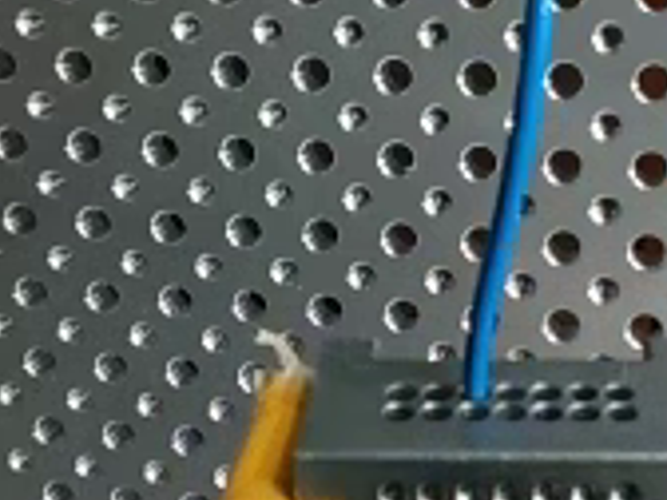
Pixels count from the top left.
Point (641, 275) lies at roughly 275 mm from the camera.
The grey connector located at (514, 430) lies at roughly 112 mm from the camera.
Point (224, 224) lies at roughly 304 mm from the camera.
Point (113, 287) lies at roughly 325 mm from the camera.
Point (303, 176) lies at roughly 294 mm from the camera.
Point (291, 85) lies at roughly 287 mm from the camera.
